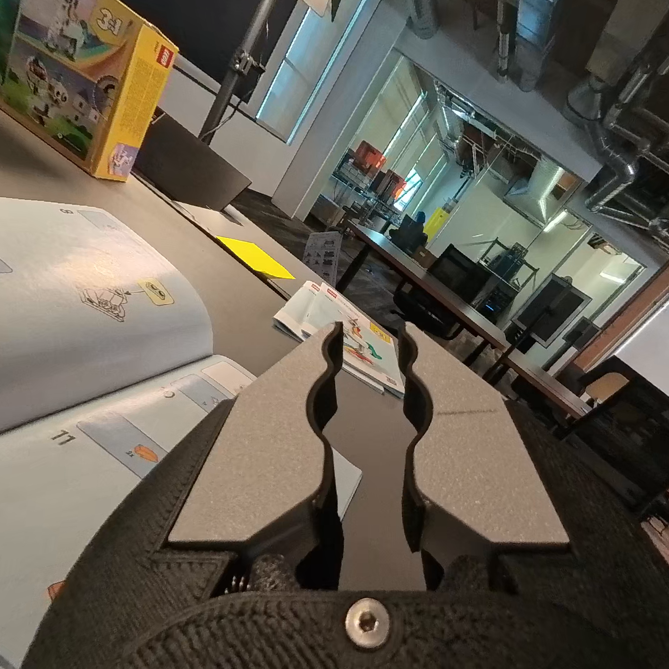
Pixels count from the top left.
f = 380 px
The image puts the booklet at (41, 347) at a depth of 0.166 m.
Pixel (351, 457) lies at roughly 0.253 m from the camera.
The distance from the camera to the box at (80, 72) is 0.380 m.
